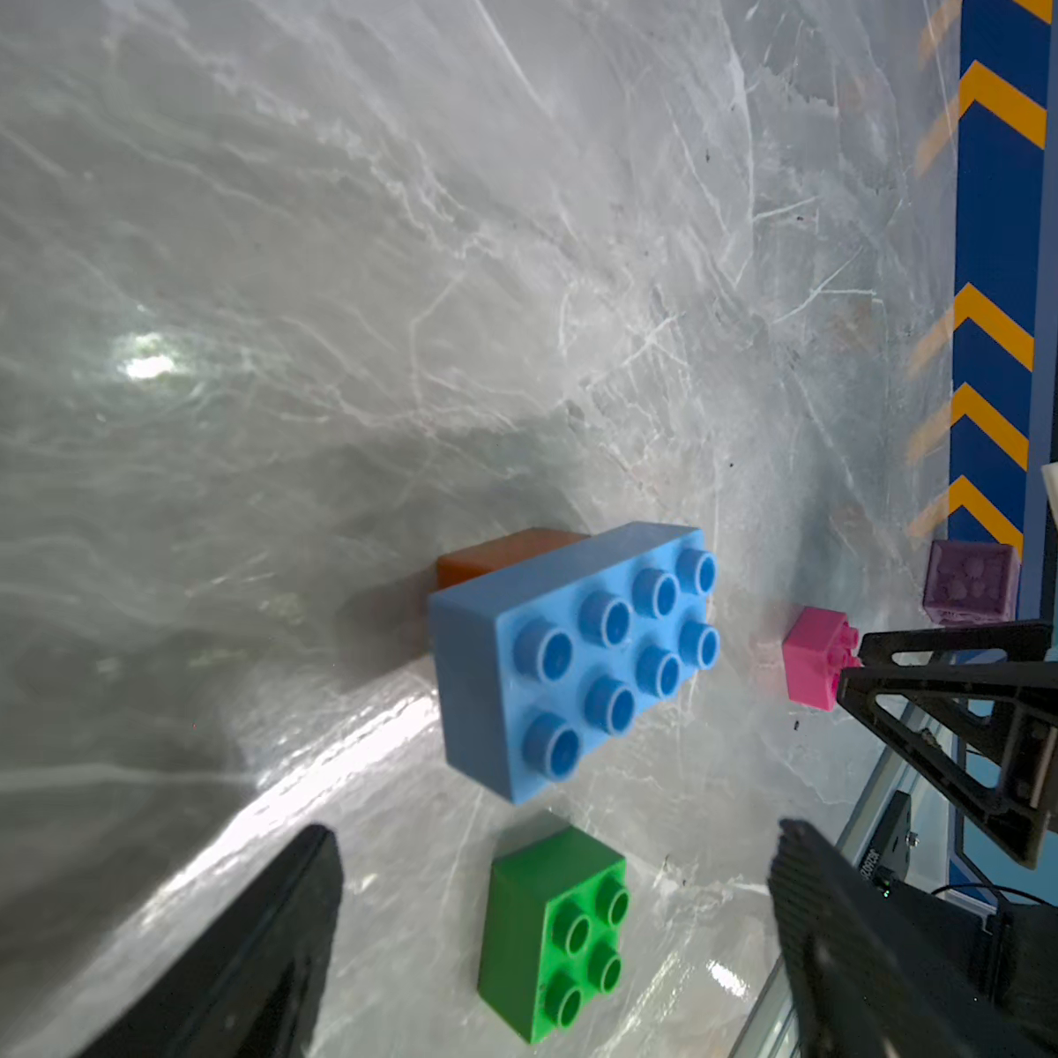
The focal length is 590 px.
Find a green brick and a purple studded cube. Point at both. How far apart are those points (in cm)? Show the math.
Green brick: at (554, 931), depth: about 13.9 cm
Purple studded cube: at (970, 583), depth: about 47.5 cm
Gap across the image: about 33.3 cm
Depth gap = 47.5 - 13.9 = 33.6 cm
Distance = sqrt(gap across the image^2 + depth gap^2) = sqrt(33.3^2 + 33.6^2) = 47.3 cm
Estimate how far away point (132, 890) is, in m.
0.092
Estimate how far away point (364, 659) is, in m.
0.119
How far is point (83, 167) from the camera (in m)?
0.082
